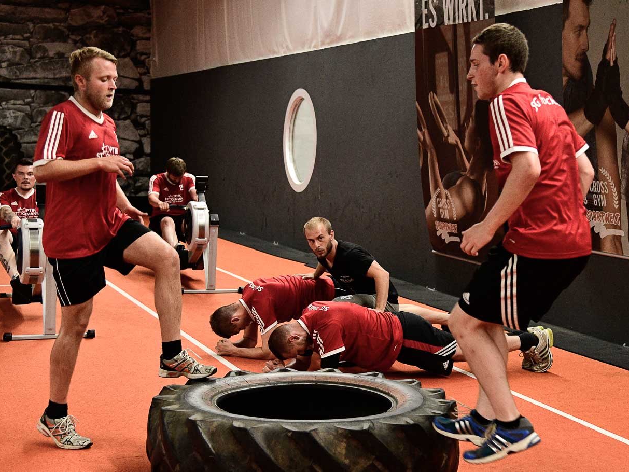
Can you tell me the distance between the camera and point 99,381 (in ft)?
15.7

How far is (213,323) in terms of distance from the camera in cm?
525

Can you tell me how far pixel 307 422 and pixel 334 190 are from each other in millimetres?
7409

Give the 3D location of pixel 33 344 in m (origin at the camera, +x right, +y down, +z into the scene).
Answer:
(-1.91, 0.74, 5.73)

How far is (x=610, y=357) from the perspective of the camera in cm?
550

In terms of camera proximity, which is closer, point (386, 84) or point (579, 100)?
point (579, 100)

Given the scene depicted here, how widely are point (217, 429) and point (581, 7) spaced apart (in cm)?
427

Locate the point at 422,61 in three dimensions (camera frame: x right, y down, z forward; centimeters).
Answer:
(98, -158, 759)

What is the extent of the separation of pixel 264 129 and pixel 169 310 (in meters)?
8.78

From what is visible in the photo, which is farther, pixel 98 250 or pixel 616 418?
pixel 616 418

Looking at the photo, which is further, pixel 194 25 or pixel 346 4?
pixel 194 25

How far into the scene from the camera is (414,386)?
345 cm

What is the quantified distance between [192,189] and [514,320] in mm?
6058

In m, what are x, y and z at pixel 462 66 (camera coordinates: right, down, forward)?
(1.23, -1.41, 6.98)

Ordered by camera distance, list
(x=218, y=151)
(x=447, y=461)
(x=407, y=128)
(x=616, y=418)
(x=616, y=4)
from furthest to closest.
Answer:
(x=218, y=151) → (x=407, y=128) → (x=616, y=4) → (x=616, y=418) → (x=447, y=461)

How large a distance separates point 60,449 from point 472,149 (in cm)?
442

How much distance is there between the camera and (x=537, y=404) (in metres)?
4.43

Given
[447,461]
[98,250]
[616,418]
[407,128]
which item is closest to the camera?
[447,461]

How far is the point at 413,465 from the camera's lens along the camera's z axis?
2824mm

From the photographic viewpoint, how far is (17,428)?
3.95 m

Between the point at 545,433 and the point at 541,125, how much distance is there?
5.85 ft

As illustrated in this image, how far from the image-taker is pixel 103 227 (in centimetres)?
352

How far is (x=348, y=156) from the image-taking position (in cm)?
974
